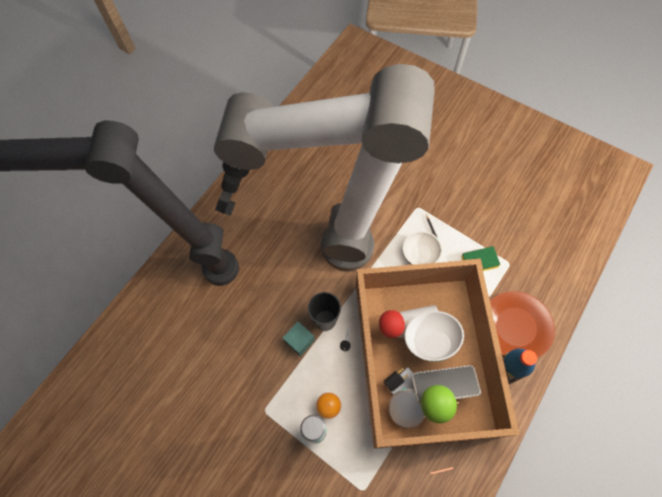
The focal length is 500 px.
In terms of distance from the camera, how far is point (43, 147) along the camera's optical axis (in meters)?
0.830

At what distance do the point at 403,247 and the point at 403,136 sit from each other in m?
0.572

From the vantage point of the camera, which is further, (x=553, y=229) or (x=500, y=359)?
(x=553, y=229)

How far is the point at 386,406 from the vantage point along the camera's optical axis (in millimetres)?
1191

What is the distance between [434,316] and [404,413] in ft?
0.767

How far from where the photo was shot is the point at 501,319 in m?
1.270

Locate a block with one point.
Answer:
[298,338]

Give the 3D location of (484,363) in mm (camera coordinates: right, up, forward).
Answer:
(372, -277, 1210)

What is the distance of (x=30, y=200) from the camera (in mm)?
2219

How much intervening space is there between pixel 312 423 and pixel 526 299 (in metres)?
0.631

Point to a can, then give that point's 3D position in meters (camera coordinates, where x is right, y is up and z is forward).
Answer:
(405, 409), at (0.170, -0.366, 1.136)

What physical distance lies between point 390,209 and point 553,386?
1.022 meters

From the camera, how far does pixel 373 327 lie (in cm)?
126.7

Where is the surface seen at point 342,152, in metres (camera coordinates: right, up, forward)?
(0.035, 0.285, 1.482)

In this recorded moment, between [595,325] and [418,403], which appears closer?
[418,403]

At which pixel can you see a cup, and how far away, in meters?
(324, 310), 1.281 meters

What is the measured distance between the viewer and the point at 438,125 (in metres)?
1.515

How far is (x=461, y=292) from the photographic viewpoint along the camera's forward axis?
1.301 m

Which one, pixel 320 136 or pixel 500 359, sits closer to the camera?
pixel 320 136

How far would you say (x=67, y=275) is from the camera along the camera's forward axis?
81.66 inches
